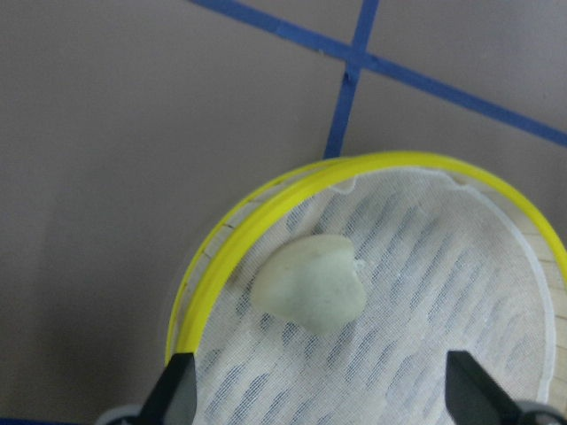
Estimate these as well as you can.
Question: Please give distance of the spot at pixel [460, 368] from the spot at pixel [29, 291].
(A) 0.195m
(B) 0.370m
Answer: A

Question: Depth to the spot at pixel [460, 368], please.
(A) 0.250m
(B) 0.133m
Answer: B

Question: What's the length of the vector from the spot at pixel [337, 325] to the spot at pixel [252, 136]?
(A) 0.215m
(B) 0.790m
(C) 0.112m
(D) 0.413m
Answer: C

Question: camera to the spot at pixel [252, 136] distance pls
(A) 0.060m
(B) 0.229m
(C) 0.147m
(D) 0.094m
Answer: B

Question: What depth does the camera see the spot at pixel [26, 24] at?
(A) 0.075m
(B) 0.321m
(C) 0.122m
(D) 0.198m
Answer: D

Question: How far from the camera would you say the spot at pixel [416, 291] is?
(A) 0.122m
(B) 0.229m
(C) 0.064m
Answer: B

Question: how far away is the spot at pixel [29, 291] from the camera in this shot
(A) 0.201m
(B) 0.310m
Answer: A

